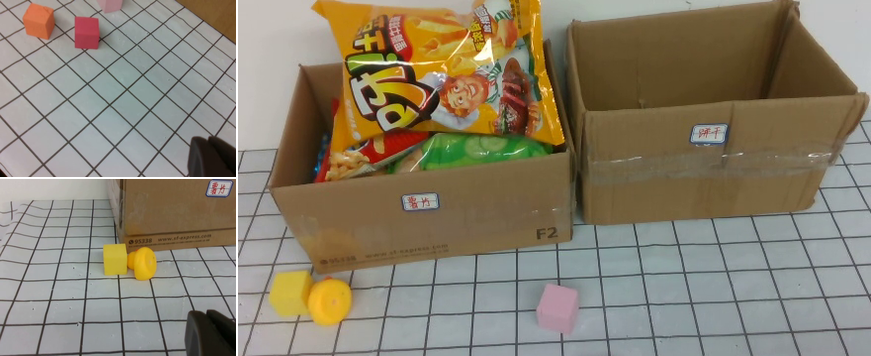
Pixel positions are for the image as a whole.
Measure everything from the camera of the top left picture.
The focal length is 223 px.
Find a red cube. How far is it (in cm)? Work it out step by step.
Position in the image: (87, 33)
Edges: (86, 17), (86, 49)
Apparent span = 49 - 17 = 32 px
Actual span ~ 5.0 cm
Depth = focal length * actual span / apparent span = 223 * 5.0 / 32 = 34.8 cm
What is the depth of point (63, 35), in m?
0.379
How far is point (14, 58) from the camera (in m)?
0.342
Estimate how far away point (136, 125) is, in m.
0.327
